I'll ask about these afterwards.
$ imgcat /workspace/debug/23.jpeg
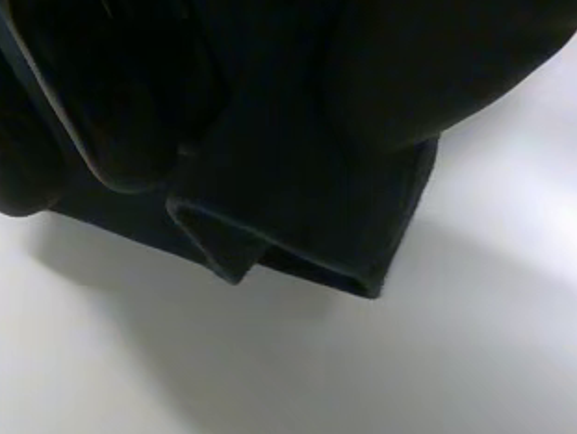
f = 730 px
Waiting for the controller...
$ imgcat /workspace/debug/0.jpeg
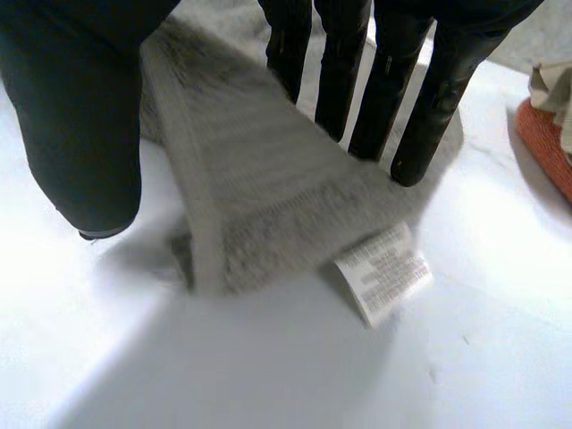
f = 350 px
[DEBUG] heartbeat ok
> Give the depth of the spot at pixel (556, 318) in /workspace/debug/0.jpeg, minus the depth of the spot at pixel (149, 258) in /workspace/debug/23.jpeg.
-5.8 cm
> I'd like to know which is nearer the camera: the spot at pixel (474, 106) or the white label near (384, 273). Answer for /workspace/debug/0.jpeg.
The white label near (384, 273)
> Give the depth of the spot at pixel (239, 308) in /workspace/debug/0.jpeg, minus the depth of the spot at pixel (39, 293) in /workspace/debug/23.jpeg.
-9.3 cm
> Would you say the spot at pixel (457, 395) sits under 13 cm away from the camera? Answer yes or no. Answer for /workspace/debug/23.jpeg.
No
